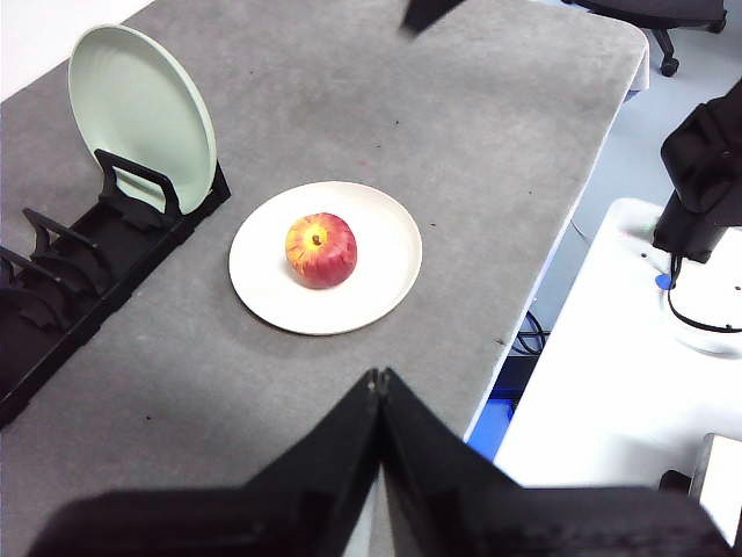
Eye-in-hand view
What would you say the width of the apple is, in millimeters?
approx. 69 mm
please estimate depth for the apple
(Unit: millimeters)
approx. 502 mm
